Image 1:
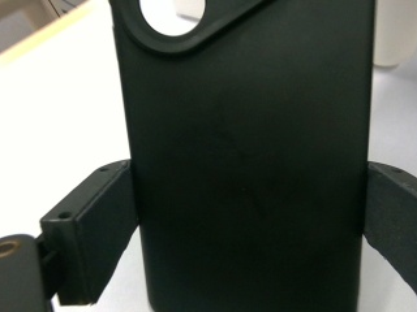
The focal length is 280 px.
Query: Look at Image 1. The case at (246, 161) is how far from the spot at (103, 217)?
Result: 4.3 centimeters.
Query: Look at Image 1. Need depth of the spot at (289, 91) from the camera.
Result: 7.9 centimeters.
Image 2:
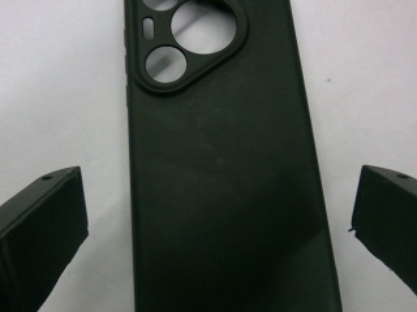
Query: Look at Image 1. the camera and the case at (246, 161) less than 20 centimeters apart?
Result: Yep.
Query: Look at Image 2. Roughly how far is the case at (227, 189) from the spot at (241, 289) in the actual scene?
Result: 3.9 centimeters.
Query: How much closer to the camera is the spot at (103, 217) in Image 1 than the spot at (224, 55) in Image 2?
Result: 5.4 centimeters.
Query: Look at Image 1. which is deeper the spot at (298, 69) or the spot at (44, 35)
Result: The spot at (44, 35).
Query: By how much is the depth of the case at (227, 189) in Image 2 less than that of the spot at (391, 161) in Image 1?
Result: 6.5 centimeters.
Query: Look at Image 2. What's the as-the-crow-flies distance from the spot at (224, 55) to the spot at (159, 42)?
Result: 3.1 centimeters.
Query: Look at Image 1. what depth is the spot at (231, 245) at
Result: 9.3 centimeters.
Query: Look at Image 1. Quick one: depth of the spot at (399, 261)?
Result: 7.3 centimeters.
